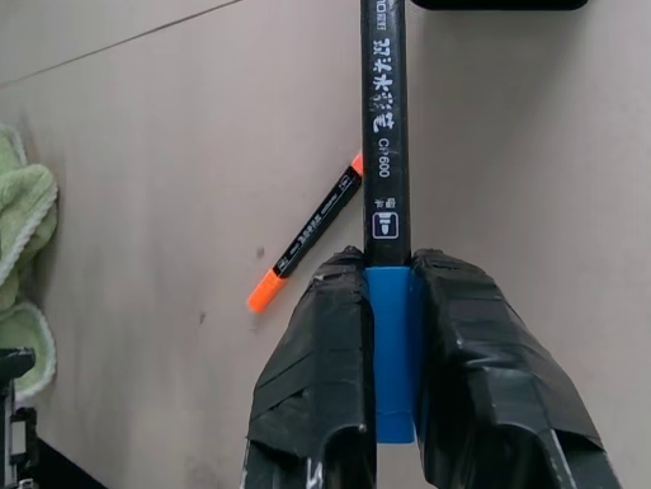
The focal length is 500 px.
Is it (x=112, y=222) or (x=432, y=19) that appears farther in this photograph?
(x=112, y=222)

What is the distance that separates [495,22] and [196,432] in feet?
1.066

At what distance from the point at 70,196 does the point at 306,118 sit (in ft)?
0.939

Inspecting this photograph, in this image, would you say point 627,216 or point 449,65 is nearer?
point 627,216

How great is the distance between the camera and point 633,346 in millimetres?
192

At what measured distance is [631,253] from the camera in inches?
7.47

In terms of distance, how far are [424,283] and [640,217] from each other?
147 millimetres

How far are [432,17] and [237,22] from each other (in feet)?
0.454

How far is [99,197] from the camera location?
0.430 metres

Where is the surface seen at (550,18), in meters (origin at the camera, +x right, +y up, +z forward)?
(0.093, 0.093, 0.200)

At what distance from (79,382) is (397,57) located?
1.563 feet

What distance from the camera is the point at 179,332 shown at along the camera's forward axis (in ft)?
1.219

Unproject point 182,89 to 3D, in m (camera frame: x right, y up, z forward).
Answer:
(-0.102, 0.110, 0.353)

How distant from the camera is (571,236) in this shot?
203 millimetres

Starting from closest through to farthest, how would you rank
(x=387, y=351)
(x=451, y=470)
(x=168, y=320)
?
1. (x=451, y=470)
2. (x=387, y=351)
3. (x=168, y=320)

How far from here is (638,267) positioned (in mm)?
189

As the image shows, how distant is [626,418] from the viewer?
0.196m

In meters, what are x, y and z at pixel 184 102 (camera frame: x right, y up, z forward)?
(-0.100, 0.101, 0.353)

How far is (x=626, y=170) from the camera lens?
18.9cm

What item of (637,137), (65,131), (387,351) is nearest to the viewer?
(387,351)

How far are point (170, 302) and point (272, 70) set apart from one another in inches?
7.36

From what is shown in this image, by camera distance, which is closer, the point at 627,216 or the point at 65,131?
the point at 627,216

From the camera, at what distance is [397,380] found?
88mm
